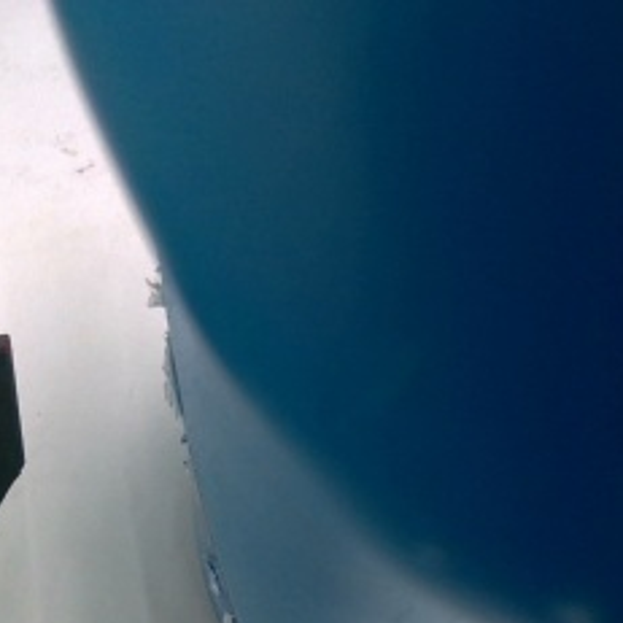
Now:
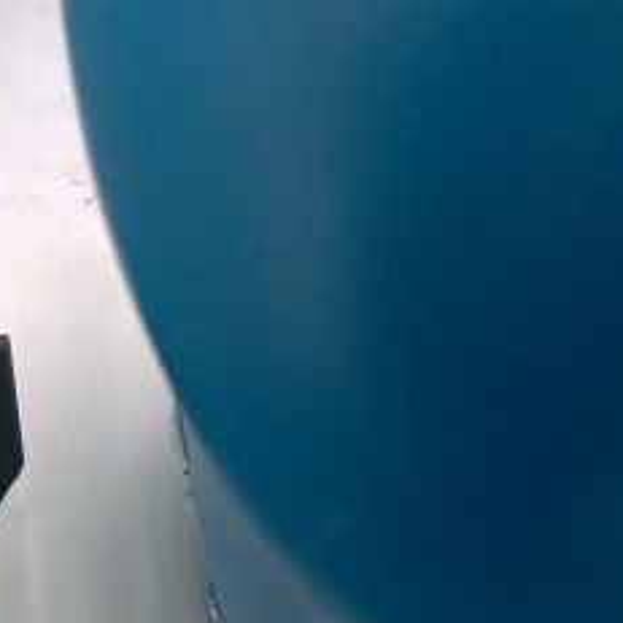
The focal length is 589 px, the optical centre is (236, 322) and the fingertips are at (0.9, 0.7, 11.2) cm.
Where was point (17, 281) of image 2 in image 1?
[8, 254]
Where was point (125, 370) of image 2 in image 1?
[120, 343]
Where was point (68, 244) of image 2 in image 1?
[61, 214]
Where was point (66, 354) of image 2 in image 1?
[57, 328]
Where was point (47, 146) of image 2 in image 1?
[37, 116]
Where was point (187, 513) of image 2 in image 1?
[185, 484]
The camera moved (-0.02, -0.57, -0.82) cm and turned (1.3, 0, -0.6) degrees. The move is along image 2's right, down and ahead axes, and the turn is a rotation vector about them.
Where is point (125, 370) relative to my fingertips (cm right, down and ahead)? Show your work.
In image 1: (120, 343)
Lens distortion: small
With the camera's turn undone = (120, 343) rotated by (-1.3, 0, 0.6) degrees = (120, 355)
Shift in y = 355 - 370 = -15 px
Pixels from centre = 355 - 322 = 33 px
Depth = (focal length · move down - pixels from centre · move ahead) / shift = (589 · (-0.57) - 33 · (-0.82)) / (-15) = (-335.73 - (-27.06)) / (-15) = -308.67 / (-15) = 20.6 cm
Right of the camera = (x - centre x) · depth / focal length = (125 - 236) · 20.6 / 589 = -3.9 cm
Down from the camera = (y - centre y) · depth / focal length = (370 - 322) · 20.6 / 589 = 1.7 cm
From the fingertips = (right, down, depth) - fingertips = (-3.9, 1.7, 20.6) - (0.9, 0.7, 11.2) = (-4.8, 1.0, 9.4) cm
Is that point where the fingertips would close? no
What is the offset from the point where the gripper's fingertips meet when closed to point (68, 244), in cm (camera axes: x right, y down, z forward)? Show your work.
In image 1: (61, 214)
Lens distortion: small
With the camera's turn undone = (61, 214) rotated by (-1.3, 0, 0.6) degrees = (63, 226)
Shift in y = 226 - 244 = -18 px
Pixels from centre = 226 - 322 = -96 px
Depth = (focal length · move down - pixels from centre · move ahead) / shift = (589 · (-0.57) - (-96) · (-0.82)) / (-18) = (-335.73 - 78.72) / (-18) = -414.45 / (-18) = 23.0 cm
Right of the camera = (x - centre x) · depth / focal length = (68 - 236) · 23.0 / 589 = -6.6 cm
Down from the camera = (y - centre y) · depth / focal length = (244 - 322) · 23.0 / 589 = -3.0 cm
From the fingertips = (right, down, depth) - fingertips = (-6.6, -3.0, 23.0) - (0.9, 0.7, 11.2) = (-7.5, -3.7, 11.8) cm
Is that point where the fingertips would close? no
